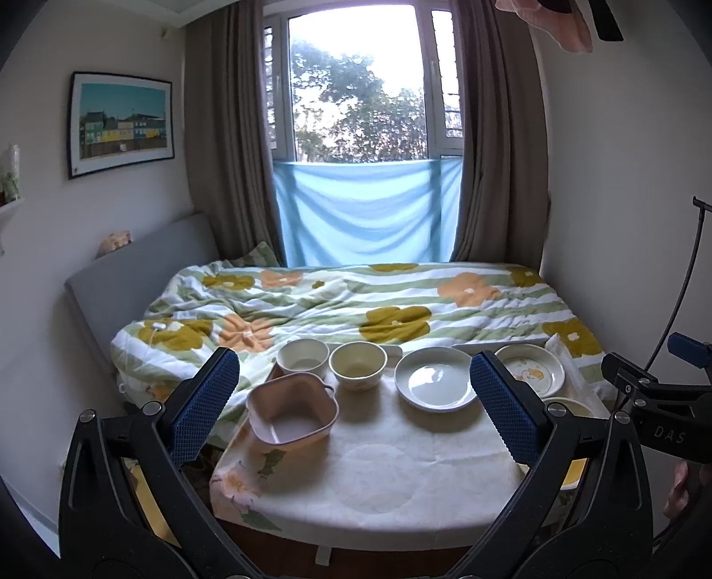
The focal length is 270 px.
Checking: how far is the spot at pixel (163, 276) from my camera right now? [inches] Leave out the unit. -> 44.6
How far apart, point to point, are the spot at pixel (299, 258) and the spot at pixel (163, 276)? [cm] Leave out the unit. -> 92.7
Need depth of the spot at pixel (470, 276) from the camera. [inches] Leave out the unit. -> 50.7
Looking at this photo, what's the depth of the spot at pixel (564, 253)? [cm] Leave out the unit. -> 114.9
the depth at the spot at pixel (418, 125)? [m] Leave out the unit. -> 1.489
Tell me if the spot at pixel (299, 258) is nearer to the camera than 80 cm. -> No.
